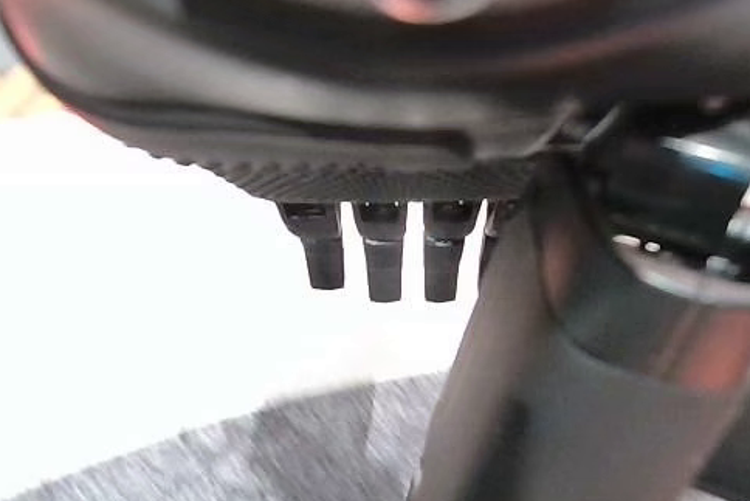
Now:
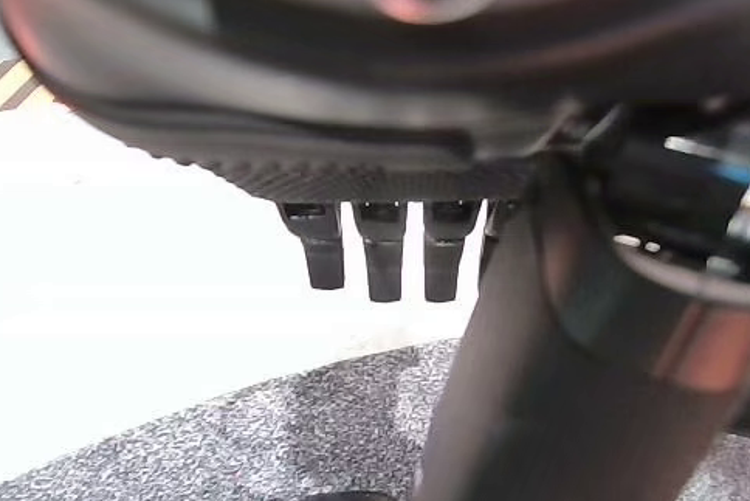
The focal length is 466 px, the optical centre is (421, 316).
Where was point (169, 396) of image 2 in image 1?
[112, 440]
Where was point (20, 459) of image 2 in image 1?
out of view
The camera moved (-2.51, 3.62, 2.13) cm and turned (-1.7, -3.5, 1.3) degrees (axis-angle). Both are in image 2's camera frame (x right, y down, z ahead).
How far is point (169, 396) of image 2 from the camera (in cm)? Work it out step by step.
Match in image 1: (112, 440)
Lens distortion: small
Without the rotation = (112, 440) rotated by (1.7, 3.5, -1.3) degrees = (156, 427)
Disparity in y = 427 − 396 = 31 px
Pixels from centre = 427 − 316 = 111 px
Depth = (focal length × move down − pixels from centre × move ahead) / disparity = (466 × 3.62 − 111 × 2.13) / 31 = (1686.92 − 236.43) / 31 = 1450.49 / 31 = 46.8 cm
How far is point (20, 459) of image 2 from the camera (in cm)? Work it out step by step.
Match in image 1: out of view, so can't triangulate
Depth by eye ≈ 42.7 cm
